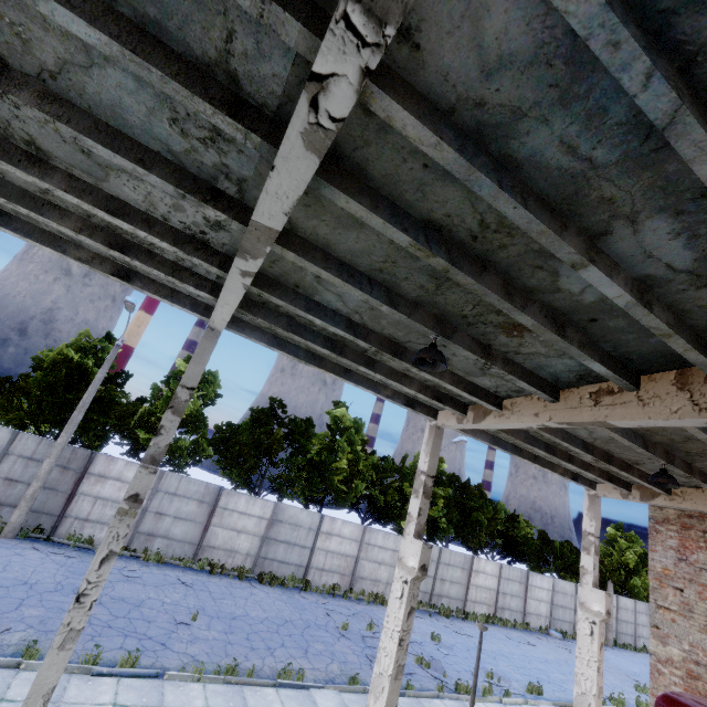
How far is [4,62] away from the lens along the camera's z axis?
11.4ft

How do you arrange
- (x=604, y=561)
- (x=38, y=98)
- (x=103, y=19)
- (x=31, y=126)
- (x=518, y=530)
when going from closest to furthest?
(x=103, y=19), (x=38, y=98), (x=31, y=126), (x=518, y=530), (x=604, y=561)

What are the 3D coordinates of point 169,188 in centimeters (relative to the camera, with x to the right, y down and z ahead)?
(-210, -189, 404)

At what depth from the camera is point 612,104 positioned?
2.56m

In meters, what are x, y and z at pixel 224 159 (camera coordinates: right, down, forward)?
(-1.40, -2.11, 3.85)

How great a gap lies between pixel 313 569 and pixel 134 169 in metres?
21.4

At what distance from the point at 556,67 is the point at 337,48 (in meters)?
1.62

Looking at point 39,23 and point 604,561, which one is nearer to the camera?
point 39,23

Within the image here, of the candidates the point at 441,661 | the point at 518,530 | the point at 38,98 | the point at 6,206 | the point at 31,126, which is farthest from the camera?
the point at 518,530

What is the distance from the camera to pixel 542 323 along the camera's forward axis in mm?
4602

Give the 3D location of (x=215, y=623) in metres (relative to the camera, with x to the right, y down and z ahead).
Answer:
(-4.78, 9.40, 12.30)

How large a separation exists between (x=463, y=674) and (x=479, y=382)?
48.0 feet

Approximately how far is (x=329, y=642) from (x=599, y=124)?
56.1 ft

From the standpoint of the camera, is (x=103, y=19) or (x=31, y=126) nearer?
(x=103, y=19)

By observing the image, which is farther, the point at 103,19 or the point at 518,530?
the point at 518,530

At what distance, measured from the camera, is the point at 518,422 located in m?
7.06

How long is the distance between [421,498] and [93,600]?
6.44 metres

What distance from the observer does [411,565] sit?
7941 mm

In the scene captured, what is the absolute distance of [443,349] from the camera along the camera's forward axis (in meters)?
6.39

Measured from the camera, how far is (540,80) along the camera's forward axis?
8.32 feet

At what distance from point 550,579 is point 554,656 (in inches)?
320

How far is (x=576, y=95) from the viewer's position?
2.56m

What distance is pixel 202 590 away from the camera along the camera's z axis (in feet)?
48.3
